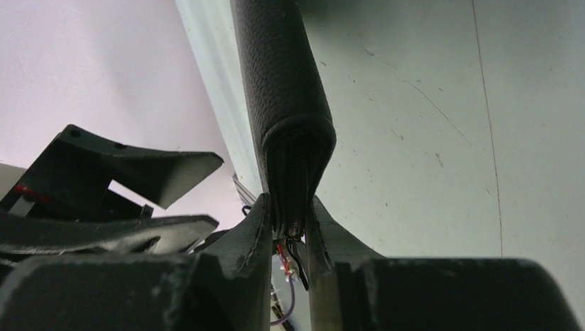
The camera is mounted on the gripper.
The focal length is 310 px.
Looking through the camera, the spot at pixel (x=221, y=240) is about 90 mm away.
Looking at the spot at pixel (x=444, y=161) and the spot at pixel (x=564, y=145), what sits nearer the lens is the spot at pixel (x=564, y=145).
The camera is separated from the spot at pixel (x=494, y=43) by 113 mm.
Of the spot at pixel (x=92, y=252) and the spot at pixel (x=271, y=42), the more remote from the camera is the spot at pixel (x=92, y=252).
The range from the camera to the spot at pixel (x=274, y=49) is 125 mm.
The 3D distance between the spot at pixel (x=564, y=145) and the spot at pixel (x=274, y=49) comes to 111 mm.
